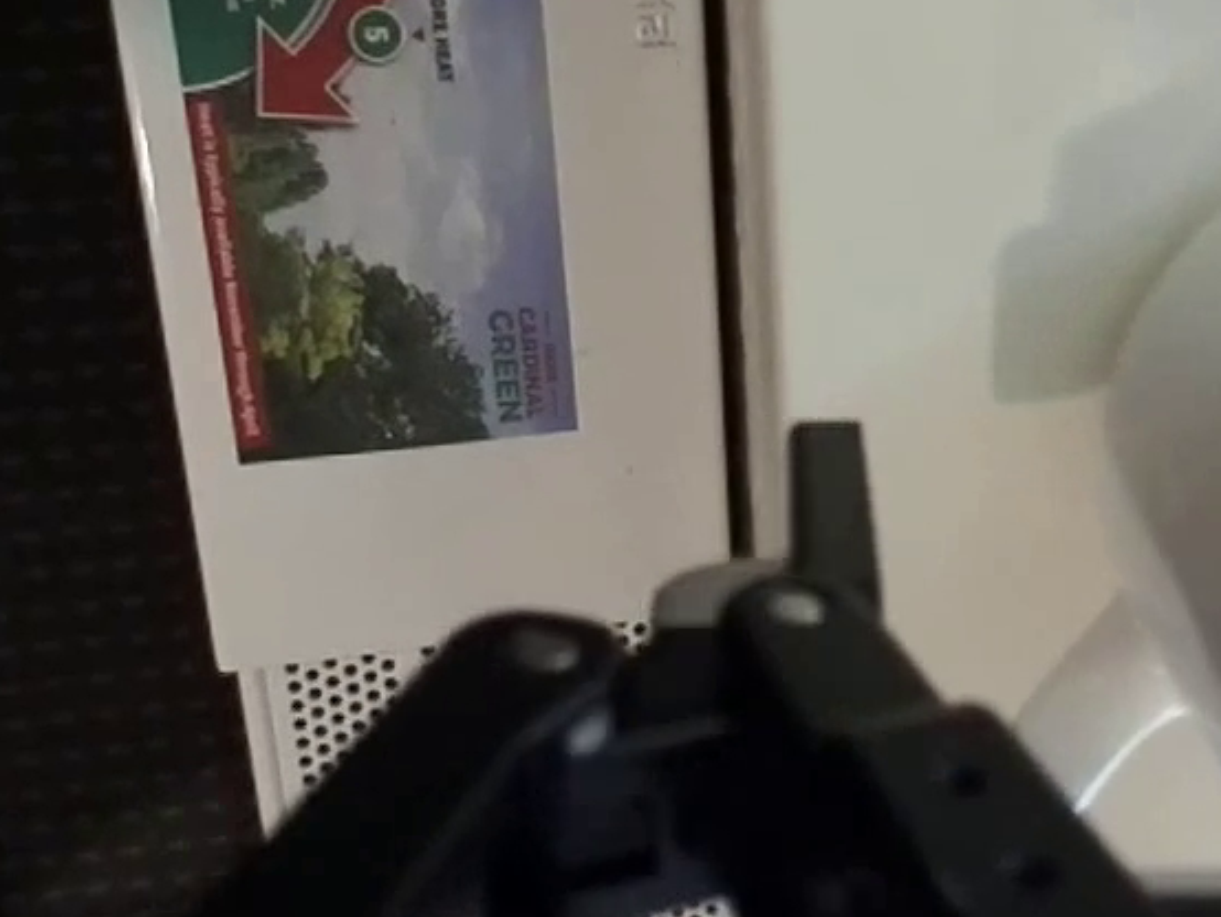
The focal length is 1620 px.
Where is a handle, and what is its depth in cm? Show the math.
Pixel: (1111, 688)
Endpoints: (1059, 662), (1142, 744)
Span in pixels = sqrt((1142 - 1059)^2 + (744 - 662)^2) = 117 px
Actual span ≈ 1.5 cm
Depth = focal length * actual span / span in pixels = 1620 * 1.5 / 117 = 20.8 cm
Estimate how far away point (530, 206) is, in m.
0.35
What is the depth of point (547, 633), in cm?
11.7
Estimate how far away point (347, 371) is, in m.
0.35
